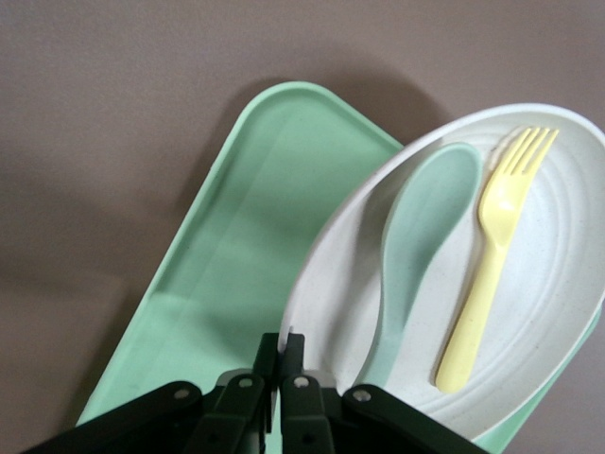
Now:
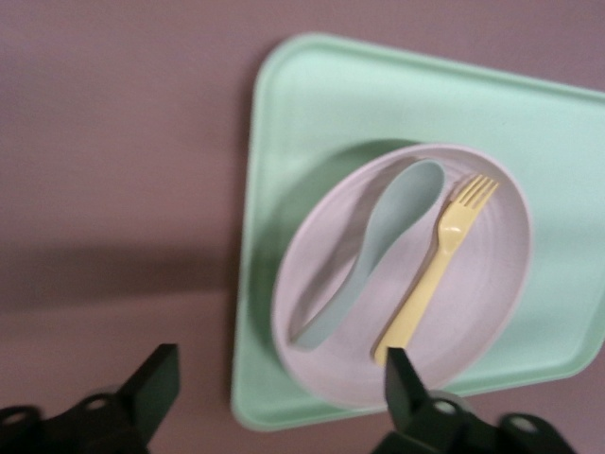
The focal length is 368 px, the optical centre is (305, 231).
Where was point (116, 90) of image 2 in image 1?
[88, 44]
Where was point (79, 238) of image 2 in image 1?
out of view
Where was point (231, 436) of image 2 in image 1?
out of view
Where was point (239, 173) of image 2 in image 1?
[188, 189]
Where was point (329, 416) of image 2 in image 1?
out of view
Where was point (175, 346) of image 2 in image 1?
on the gripper
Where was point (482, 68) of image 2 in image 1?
hidden
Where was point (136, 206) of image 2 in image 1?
[51, 177]
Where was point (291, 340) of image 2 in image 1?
hidden
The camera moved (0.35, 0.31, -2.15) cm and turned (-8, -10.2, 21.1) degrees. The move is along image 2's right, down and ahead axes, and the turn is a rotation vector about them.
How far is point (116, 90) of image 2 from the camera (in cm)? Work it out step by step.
Same point in image 1: (88, 44)
Lens distortion: small
Corrected for the turn = (88, 44) rotated by (8, 10.2, -21.1) degrees = (99, 77)
Shift in x = 99 - 116 = -17 px
Pixels from centre = 99 - 305 = -206 px
Depth = (focal length * move right - pixels from centre * move ahead) / shift = (368 * 0.35 - (-206) * (-2.15)) / (-17) = (128.8 - 442.9) / (-17) = -314.1 / (-17) = 18.5 cm
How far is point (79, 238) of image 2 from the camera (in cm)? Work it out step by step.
Same point in image 1: out of view, so can't triangulate
Depth: about 19.7 cm
